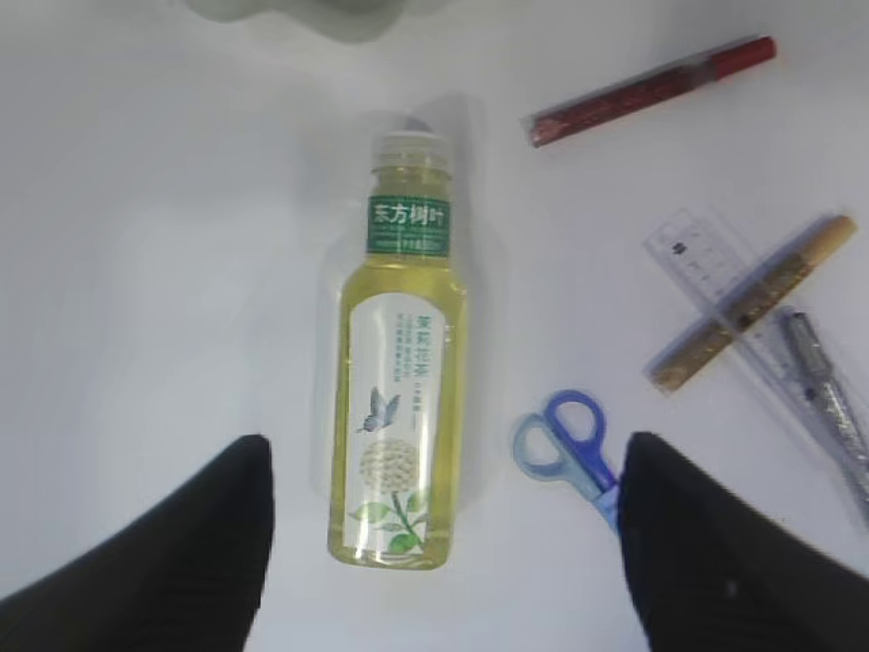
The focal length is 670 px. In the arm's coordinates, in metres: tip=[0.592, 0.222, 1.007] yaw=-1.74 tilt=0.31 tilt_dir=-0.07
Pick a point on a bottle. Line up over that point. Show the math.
Bottle: pixel (398, 356)
Going straight down, the gripper lands at: (454, 349)
Gap right in the image ≈ -0.026 m
Gap up in the image ≈ -0.003 m
Image right, in the arm's axes = (cos(yaw), sin(yaw)) = (cos(-1.74), sin(-1.74)) = (-0.168, -0.986)
Image up, in the arm's axes = (-sin(yaw), cos(yaw)) = (0.986, -0.168)
Move = gap right × image right + gap up × image up = -0.026 × (-0.168, -0.986) + (-0.003) × (0.986, -0.168) = (0.001, 0.026) m
Target = tip + move = (0.592, 0.222) + (0.001, 0.026) = (0.593, 0.248) m
Length of the move = √(0.001² + 0.026²) = 0.026 m
Lined up before moving (within 0.02 m)? 0.026 ≥ 0.02, so no
